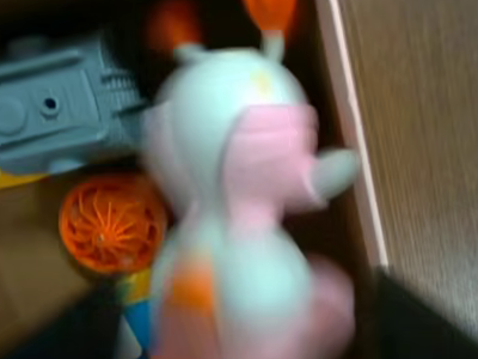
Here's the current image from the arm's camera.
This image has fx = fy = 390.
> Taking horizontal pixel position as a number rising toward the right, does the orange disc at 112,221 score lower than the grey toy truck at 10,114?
no
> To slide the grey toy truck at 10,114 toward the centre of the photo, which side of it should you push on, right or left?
left
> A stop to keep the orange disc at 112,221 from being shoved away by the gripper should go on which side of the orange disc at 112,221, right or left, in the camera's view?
left
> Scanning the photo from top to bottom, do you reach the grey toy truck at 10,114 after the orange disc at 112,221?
no
